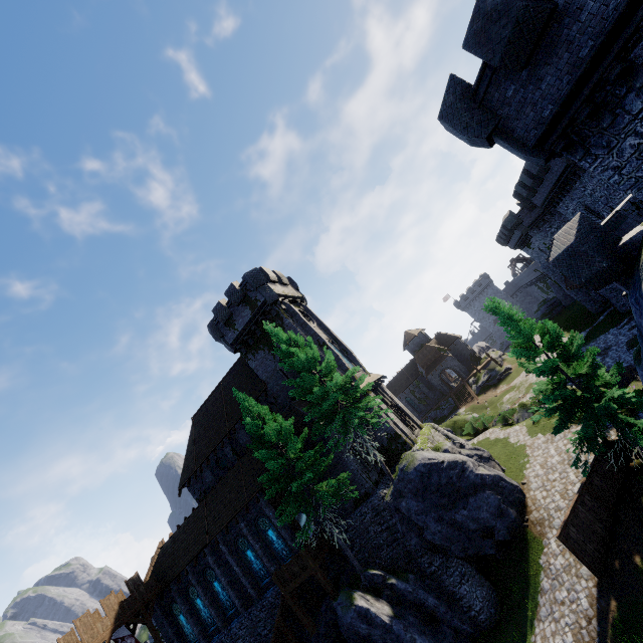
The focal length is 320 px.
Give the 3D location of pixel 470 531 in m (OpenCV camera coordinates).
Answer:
(8.29, 11.69, 17.86)

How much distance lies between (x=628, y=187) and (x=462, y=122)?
5.08 meters

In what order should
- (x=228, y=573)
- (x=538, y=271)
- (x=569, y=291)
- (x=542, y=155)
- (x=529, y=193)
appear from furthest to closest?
1. (x=538, y=271)
2. (x=569, y=291)
3. (x=529, y=193)
4. (x=228, y=573)
5. (x=542, y=155)

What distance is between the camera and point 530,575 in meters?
16.2

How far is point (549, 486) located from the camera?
1858 centimetres

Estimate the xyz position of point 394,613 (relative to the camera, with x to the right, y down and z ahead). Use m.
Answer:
(3.92, 15.72, 17.31)

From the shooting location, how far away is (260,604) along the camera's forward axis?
988 inches

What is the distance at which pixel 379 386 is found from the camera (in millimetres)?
29297

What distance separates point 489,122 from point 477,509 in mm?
18670

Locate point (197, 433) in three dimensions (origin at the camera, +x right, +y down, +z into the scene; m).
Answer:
(-13.27, 11.98, 34.38)

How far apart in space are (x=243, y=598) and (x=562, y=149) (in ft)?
115

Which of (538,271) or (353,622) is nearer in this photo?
(353,622)

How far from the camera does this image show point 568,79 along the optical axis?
8133 mm

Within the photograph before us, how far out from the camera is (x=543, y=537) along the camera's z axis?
54.7 ft

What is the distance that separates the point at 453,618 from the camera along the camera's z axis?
1736 cm

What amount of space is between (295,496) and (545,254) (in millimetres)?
44449

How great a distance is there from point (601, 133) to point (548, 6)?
3468 mm

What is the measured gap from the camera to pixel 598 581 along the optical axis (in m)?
13.3

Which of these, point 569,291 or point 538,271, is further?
point 538,271

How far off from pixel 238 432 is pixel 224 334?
9302 millimetres

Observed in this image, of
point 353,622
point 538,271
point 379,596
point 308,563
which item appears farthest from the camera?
point 538,271

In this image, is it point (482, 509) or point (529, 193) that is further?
point (529, 193)

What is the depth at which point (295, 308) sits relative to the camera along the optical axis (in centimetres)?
2945
